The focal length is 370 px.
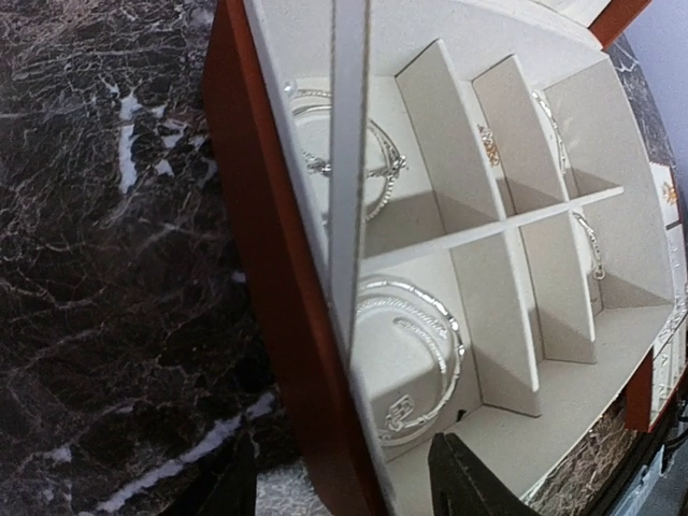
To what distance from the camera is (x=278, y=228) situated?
76 millimetres

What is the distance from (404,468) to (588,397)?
8.3 centimetres

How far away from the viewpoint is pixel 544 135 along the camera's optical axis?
0.15 m

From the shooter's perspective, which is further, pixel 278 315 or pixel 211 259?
pixel 211 259

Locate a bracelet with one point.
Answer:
(389,171)

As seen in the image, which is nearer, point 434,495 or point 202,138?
point 434,495

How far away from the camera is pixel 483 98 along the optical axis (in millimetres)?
174

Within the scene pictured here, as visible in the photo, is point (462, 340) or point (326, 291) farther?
point (462, 340)

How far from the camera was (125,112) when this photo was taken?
11.4cm

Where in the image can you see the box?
(270, 280)

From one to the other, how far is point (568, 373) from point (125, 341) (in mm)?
192

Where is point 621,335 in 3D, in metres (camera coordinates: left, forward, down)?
(-0.161, 0.160, 0.043)

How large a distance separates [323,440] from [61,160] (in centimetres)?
12.6

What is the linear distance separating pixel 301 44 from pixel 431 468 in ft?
0.45

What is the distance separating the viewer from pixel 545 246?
166 millimetres

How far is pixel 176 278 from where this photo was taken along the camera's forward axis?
4.58 inches

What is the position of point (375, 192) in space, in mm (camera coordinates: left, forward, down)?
(-16, 146, -27)

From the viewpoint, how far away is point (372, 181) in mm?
146

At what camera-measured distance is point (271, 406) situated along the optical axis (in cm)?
12.4
